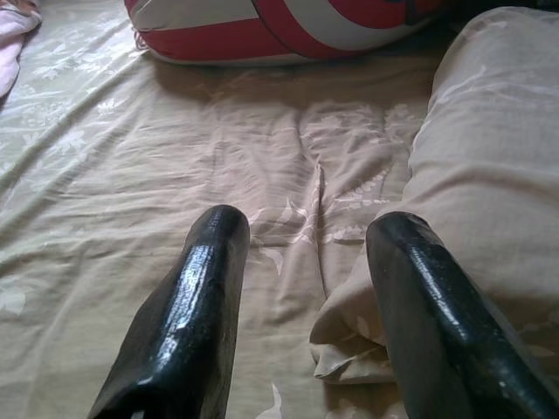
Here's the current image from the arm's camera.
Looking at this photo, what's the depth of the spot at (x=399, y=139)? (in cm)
48.0 centimetres
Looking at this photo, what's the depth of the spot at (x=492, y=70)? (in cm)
40.7 centimetres
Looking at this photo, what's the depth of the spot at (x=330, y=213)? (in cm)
38.9 centimetres
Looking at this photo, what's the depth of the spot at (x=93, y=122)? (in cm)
54.4 centimetres
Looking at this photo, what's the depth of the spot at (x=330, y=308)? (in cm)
27.6 centimetres
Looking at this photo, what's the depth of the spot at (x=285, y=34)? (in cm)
55.7 centimetres
